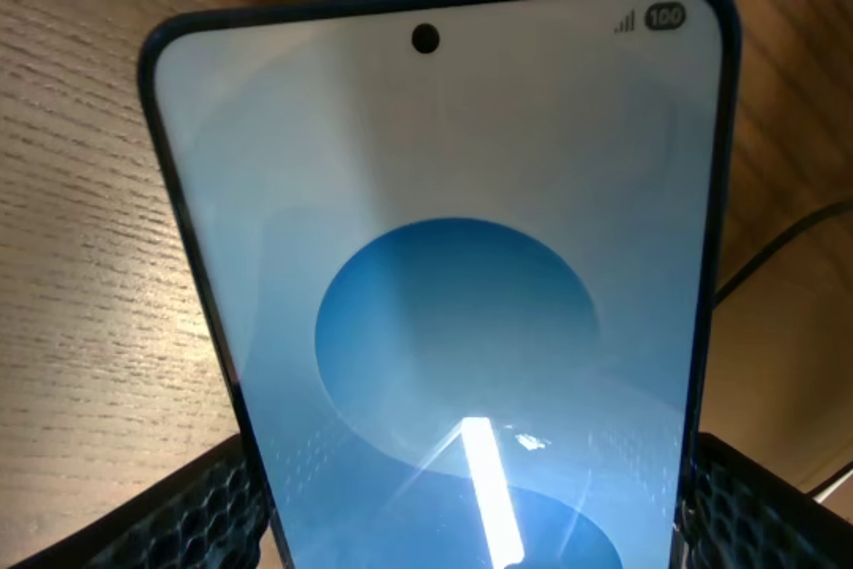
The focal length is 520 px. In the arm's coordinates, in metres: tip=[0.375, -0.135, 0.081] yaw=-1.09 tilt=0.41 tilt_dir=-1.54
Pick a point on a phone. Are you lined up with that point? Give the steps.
Phone: at (444, 160)
Spot straight below the gripper: (458, 466)
Gap right in the picture ≈ 0.001 m
Gap up in the picture ≈ 0.056 m
Picture right, in the arm's axes = (cos(yaw), sin(yaw)) = (cos(-1.09), sin(-1.09)) = (0.462, -0.887)
Picture up, in the arm's axes = (-sin(yaw), cos(yaw)) = (0.887, 0.462)
Move = gap right × picture right + gap up × picture up = 0.001 × (0.462, -0.887) + 0.056 × (0.887, 0.462) = (0.050, 0.025) m
New position = tip + move = (0.375, -0.135) + (0.050, 0.025) = (0.425, -0.110) m
Distance to move = √(0.050² + 0.025²) = 0.056 m
Lined up (within 0.02 m)? 0.056 ≥ 0.02, so no
